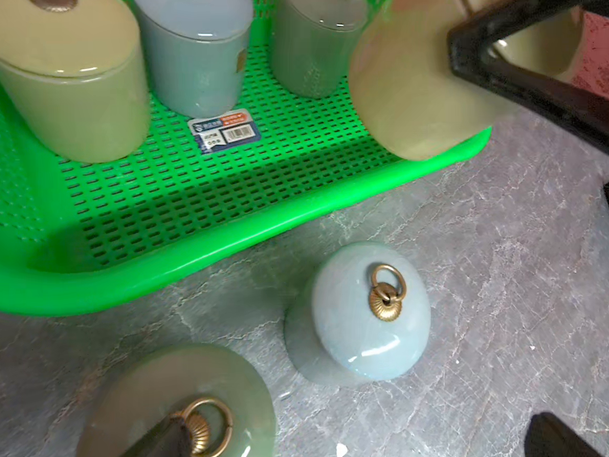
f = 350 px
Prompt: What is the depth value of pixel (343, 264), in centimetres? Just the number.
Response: 21.1

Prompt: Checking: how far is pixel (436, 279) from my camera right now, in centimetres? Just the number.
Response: 32.9

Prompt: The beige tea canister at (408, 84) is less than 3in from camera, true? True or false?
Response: false

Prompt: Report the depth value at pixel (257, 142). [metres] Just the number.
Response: 0.336

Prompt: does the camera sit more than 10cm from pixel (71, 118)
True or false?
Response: true

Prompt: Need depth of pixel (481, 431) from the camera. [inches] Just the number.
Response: 11.0

